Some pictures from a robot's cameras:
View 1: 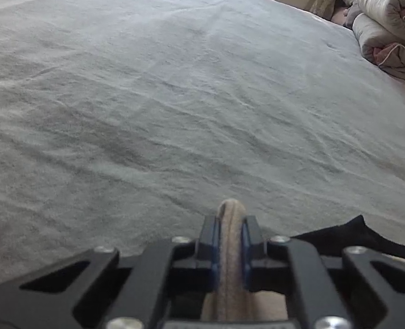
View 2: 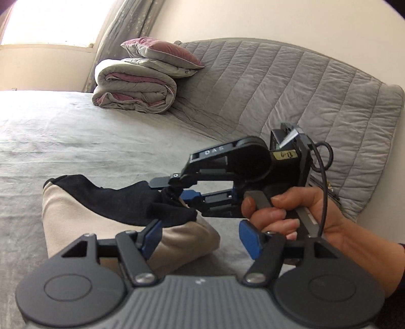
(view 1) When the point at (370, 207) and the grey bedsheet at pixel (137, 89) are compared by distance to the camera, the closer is the point at (370, 207).
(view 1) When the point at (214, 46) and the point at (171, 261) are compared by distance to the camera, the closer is the point at (171, 261).
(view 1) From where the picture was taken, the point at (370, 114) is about 19.7 inches away.
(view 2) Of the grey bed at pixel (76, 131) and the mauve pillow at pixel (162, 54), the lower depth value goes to the grey bed.
